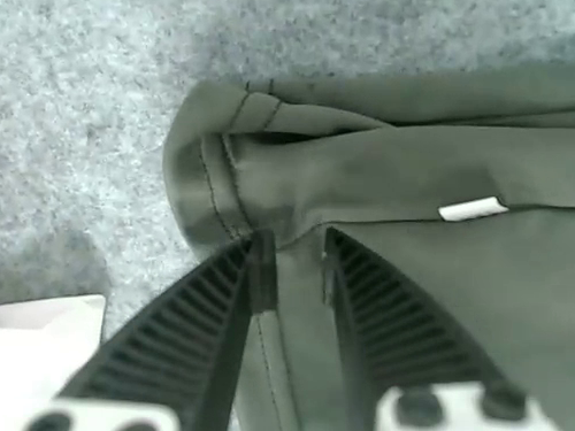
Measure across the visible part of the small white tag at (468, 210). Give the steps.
True size: about 1.6 cm
Endpoints: (440, 216), (499, 204)
Apparent size = sqrt((499 - 440)^2 + (216 - 204)^2) = 60 px
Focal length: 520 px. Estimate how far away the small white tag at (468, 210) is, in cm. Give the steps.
Distance from the camera = focal length * true size / apparent size = 520 * 1.6 / 60 = 13.9 cm
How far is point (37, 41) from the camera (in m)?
0.155
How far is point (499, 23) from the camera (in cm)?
15.4
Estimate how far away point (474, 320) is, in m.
0.147
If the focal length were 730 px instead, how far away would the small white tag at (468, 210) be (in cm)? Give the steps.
Distance from the camera = focal length * true size / apparent size = 730 * 1.6 / 60 = 19.5 cm
